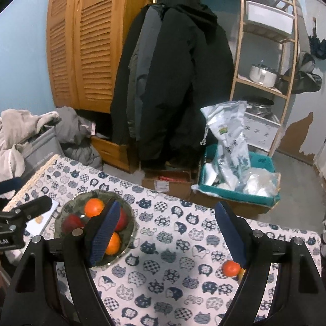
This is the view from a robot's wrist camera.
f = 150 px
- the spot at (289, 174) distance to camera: 43.4 in
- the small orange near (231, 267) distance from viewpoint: 11.1 in
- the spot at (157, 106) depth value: 21.1 in
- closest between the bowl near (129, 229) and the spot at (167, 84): the bowl near (129, 229)
